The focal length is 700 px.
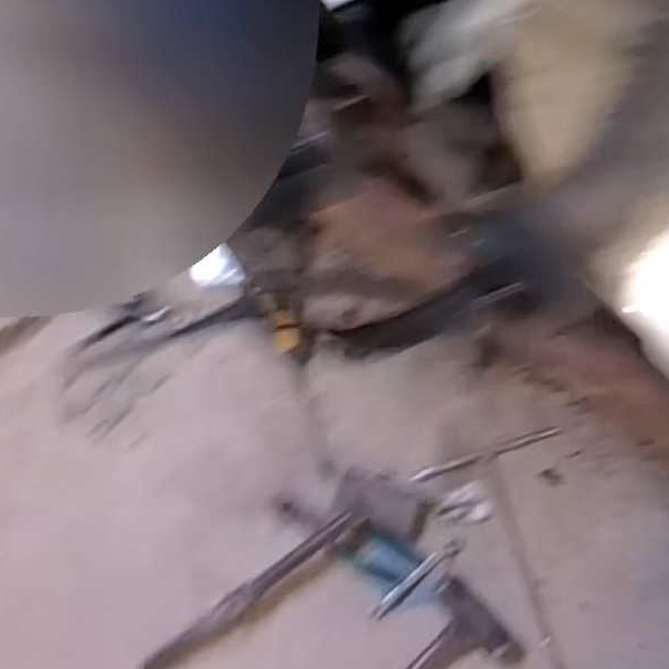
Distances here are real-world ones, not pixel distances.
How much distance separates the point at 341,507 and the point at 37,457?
43.9 centimetres

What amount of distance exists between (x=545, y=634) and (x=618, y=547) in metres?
0.14

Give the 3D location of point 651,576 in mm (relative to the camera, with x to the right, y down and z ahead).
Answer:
(403, 307, 868)

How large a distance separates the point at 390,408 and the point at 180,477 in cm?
29.9

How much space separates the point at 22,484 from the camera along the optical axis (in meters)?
1.04

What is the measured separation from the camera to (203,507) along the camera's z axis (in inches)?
38.23

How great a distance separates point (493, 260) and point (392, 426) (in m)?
0.77

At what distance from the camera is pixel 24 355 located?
1.06 meters

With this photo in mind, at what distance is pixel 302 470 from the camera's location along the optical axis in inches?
37.31

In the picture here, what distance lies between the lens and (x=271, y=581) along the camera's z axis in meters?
0.94

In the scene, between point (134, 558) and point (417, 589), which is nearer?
point (417, 589)

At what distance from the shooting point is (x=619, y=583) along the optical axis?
0.88 meters

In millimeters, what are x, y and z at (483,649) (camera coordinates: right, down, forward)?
(192, 398, 893)

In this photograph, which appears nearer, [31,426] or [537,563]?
[537,563]

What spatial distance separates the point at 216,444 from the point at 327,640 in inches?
11.44

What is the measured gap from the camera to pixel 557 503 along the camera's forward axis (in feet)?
2.92

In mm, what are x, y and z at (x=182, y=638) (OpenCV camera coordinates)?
(-194, 398, 968)

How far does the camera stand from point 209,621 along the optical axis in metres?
0.95

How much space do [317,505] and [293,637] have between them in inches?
6.67

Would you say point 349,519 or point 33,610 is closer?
point 349,519

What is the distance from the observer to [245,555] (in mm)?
950
